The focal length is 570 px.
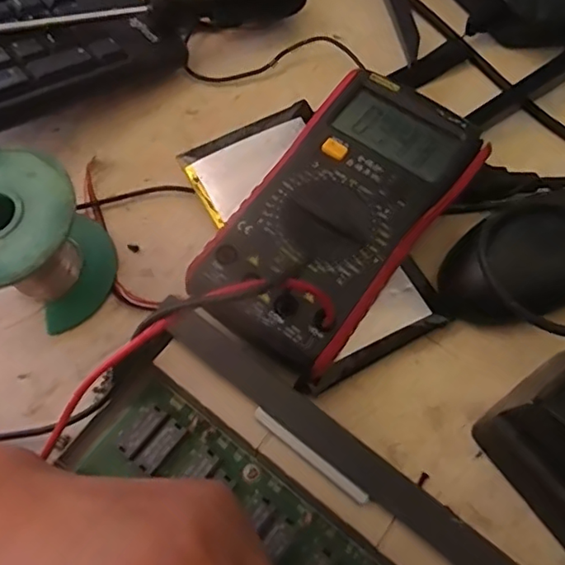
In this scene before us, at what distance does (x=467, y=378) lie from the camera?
288mm

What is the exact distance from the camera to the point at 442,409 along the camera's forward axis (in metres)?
0.282

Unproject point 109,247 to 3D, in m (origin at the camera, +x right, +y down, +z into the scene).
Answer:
(-0.094, -0.020, 0.310)

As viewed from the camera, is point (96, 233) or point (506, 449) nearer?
point (506, 449)

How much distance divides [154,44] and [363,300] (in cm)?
20.5

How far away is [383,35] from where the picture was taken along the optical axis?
0.388 metres

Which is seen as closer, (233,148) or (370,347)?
(370,347)

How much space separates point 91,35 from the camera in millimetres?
327

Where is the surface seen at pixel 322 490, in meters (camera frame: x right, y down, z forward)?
(0.016, 0.083, 0.234)

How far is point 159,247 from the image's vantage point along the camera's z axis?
12.28 inches

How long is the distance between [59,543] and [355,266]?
0.530 feet

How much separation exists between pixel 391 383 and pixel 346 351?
0.031 meters

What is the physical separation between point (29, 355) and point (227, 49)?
22.9cm

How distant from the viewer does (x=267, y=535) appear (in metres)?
0.241

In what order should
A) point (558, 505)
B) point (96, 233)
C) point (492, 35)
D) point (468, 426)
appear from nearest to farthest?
1. point (558, 505)
2. point (468, 426)
3. point (96, 233)
4. point (492, 35)

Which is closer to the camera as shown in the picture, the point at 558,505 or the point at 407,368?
the point at 558,505

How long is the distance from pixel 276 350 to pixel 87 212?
143 mm

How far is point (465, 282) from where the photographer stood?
296 millimetres

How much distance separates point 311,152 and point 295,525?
175mm

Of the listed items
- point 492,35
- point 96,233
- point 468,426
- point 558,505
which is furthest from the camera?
point 492,35

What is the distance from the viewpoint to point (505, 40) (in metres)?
0.378

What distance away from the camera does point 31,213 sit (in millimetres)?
245

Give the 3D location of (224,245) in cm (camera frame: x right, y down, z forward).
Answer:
(-2.7, -1.8, 26.8)
